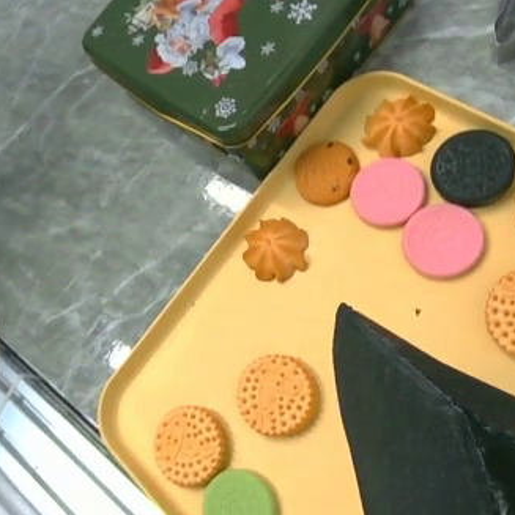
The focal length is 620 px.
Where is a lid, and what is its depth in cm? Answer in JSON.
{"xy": [238, 5], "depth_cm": 40.1}
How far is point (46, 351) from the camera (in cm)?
47.0
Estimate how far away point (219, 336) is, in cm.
40.5
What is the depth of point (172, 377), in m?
0.412
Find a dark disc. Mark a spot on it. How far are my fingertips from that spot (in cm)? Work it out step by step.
Where the fingertips would meet: at (159, 323), depth ≈ 14.9 cm
Dark disc: at (473, 170), depth ≈ 35.2 cm
Forward = object depth - fingertip depth = 35.2 - 14.9 = 20.3 cm
Right of the fingertips ≈ 17.2 cm
Down from the fingertips ≈ -6.2 cm
Distance = √(forward² + right² + down²) = √(20.3² + 17.2² + (-6.2)²) = 27.3 cm
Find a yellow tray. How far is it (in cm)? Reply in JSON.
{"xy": [227, 317], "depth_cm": 40.7}
